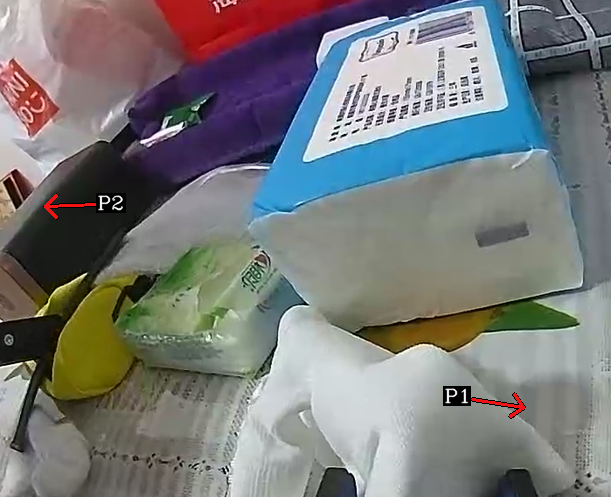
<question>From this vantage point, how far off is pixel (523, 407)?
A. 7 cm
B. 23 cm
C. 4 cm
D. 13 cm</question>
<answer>D. 13 cm</answer>
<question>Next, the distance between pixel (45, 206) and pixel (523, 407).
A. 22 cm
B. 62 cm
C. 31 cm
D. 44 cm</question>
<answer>C. 31 cm</answer>
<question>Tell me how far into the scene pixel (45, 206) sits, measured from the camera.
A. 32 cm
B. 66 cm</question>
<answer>A. 32 cm</answer>
